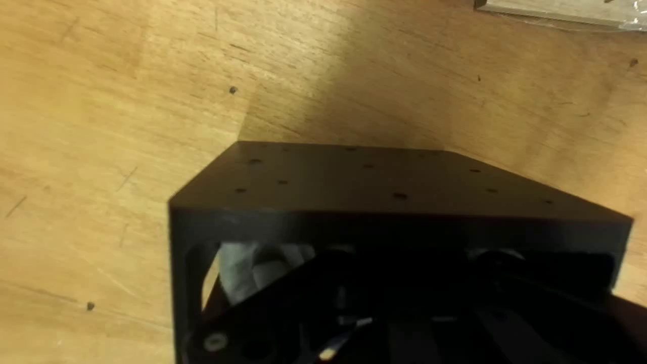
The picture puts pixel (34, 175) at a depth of 9 in.
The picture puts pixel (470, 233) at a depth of 4 in.
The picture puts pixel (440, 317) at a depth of 4 in.
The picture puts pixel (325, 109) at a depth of 9 in.
